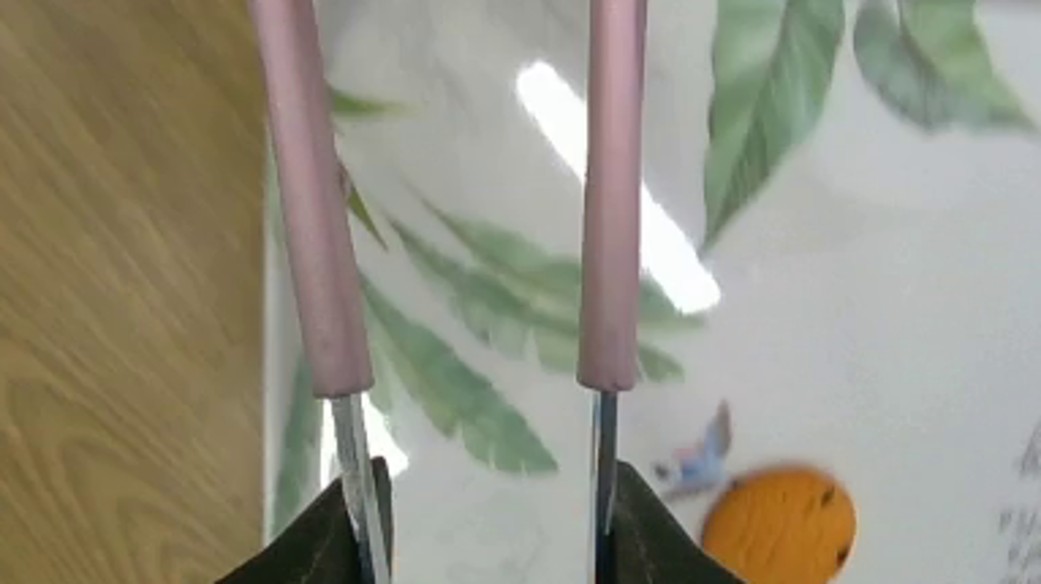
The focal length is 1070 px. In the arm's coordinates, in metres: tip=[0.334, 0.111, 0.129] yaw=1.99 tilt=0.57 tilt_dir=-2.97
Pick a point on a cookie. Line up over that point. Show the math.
Cookie: at (781, 528)
Where the gripper would land: (440, 285)
Error right in the picture: about 0.085 m
Error up in the picture: about -0.067 m
Picture right, in the arm's axes = (cos(yaw), sin(yaw)) = (cos(1.99), sin(1.99)) = (-0.407, 0.913)
Picture up, in the arm's axes = (-sin(yaw), cos(yaw)) = (-0.913, -0.407)
Move = error right * picture right + error up * picture up = 0.085 * (-0.407, 0.913) + (-0.067) * (-0.913, -0.407) = (0.027, 0.105) m
Target = tip + move = (0.334, 0.111) + (0.027, 0.105) = (0.361, 0.216) m
Distance to move = sqrt(0.027^2 + 0.105^2) = 0.108 m
Lined up to begin with (within 0.02 m)? 0.108 >= 0.02, so no
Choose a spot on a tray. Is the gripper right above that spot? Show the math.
Tray: at (1023, 245)
Where the gripper would land: (440, 285)
Error right in the picture: about 0.147 m
Error up in the picture: about 0.003 m
Picture right, in the arm's axes = (cos(yaw), sin(yaw)) = (cos(1.99), sin(1.99)) = (-0.407, 0.913)
Picture up, in the arm's axes = (-sin(yaw), cos(yaw)) = (-0.913, -0.407)
Move = error right * picture right + error up * picture up = 0.147 * (-0.407, 0.913) + 0.003 * (-0.913, -0.407) = (-0.063, 0.133) m
Target = tip + move = (0.334, 0.111) + (-0.063, 0.133) = (0.271, 0.244) m
Distance to move = sqrt((-0.063)^2 + 0.133^2) = 0.147 m
Lined up (within 0.02 m)? 0.147 >= 0.02, so no
